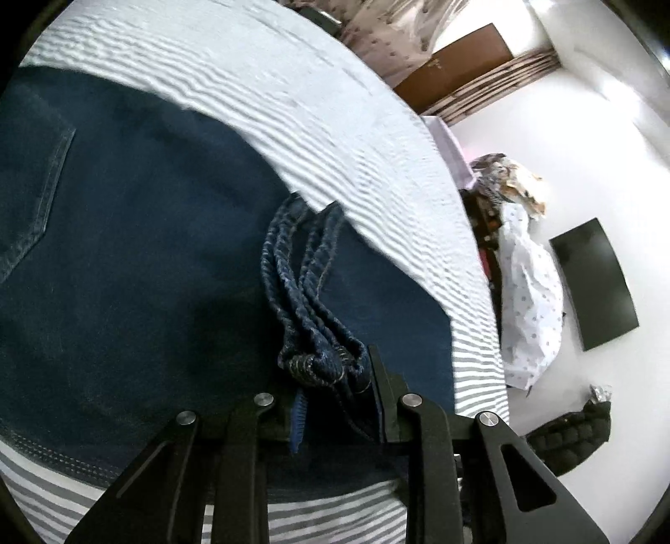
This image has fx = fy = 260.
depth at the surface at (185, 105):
18 cm
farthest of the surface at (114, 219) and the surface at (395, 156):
The surface at (395, 156)
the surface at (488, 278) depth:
156 cm
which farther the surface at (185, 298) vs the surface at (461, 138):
The surface at (461, 138)
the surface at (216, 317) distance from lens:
12 cm
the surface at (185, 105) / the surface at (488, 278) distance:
185 cm
